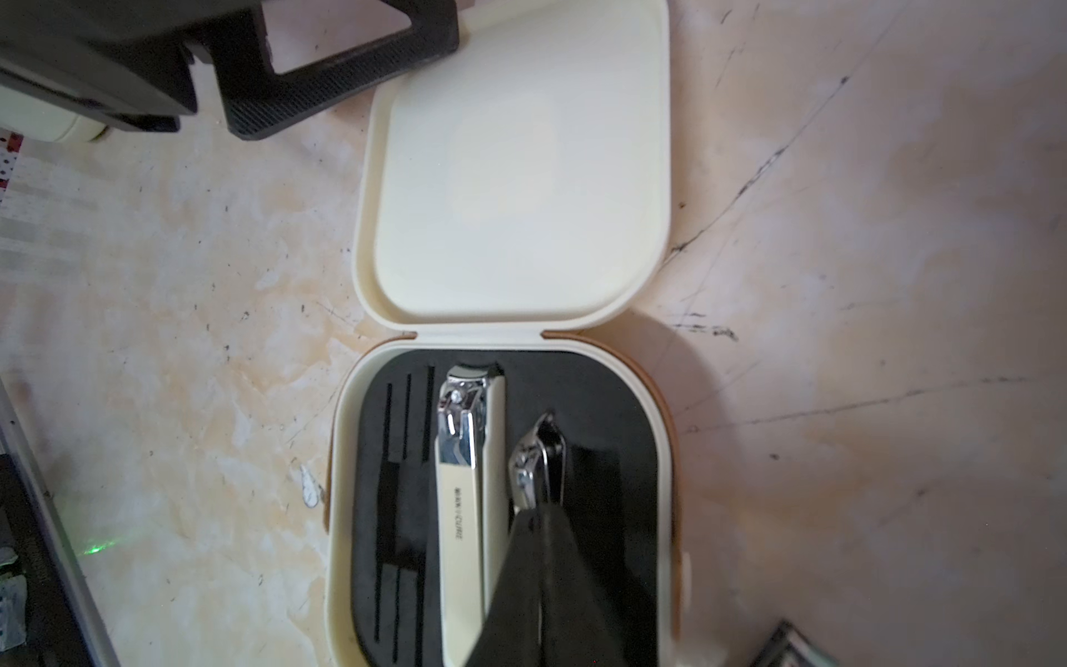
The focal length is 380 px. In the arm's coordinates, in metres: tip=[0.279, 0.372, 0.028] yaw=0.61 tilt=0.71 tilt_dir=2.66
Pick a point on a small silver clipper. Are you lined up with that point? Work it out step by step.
Small silver clipper: pixel (534, 461)
Where the gripper would land if it went straight down: (557, 521)
Gap right in the picture ≈ 0.000 m
Gap up in the picture ≈ 0.019 m
Picture right, in the arm's axes = (cos(yaw), sin(yaw)) = (cos(0.61), sin(0.61)) = (0.820, 0.573)
Picture up, in the arm's axes = (-sin(yaw), cos(yaw)) = (-0.573, 0.820)
Move = gap right × picture right + gap up × picture up = 0.000 × (0.820, 0.573) + 0.019 × (-0.573, 0.820) = (-0.011, 0.016) m
Goal = tip + move = (0.279, 0.372) + (-0.011, 0.016) = (0.268, 0.388) m
Length of the move = √((-0.011)² + 0.016²) = 0.019 m
Lined up (within 0.02 m)? 0.019 < 0.02, so yes
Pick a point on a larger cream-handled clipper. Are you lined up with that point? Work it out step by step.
Larger cream-handled clipper: pixel (465, 478)
Where the gripper would land if it went straight down: (557, 521)
Gap right in the picture ≈ -0.019 m
Gap up in the picture ≈ 0.013 m
Picture right, in the arm's axes = (cos(yaw), sin(yaw)) = (cos(0.61), sin(0.61)) = (0.820, 0.573)
Picture up, in the arm's axes = (-sin(yaw), cos(yaw)) = (-0.573, 0.820)
Move = gap right × picture right + gap up × picture up = -0.019 × (0.820, 0.573) + 0.013 × (-0.573, 0.820) = (-0.023, 0.000) m
Goal = tip + move = (0.279, 0.372) + (-0.023, 0.000) = (0.256, 0.372) m
Length of the move = √((-0.023)² + 0.000²) = 0.023 m
Lined up (within 0.02 m)? 0.023 ≥ 0.02, so no
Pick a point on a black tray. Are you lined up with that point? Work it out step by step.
Black tray: pixel (601, 399)
Where the gripper would land if it went straight down: (557, 521)
Gap right in the picture ≈ 0.016 m
Gap up in the picture ≈ 0.034 m
Picture right, in the arm's axes = (cos(yaw), sin(yaw)) = (cos(0.61), sin(0.61)) = (0.820, 0.573)
Picture up, in the arm's axes = (-sin(yaw), cos(yaw)) = (-0.573, 0.820)
Move = gap right × picture right + gap up × picture up = 0.016 × (0.820, 0.573) + 0.034 × (-0.573, 0.820) = (-0.006, 0.037) m
Goal = tip + move = (0.279, 0.372) + (-0.006, 0.037) = (0.273, 0.409) m
Length of the move = √((-0.006)² + 0.037²) = 0.037 m
Lined up (within 0.02 m)? 0.037 ≥ 0.02, so no
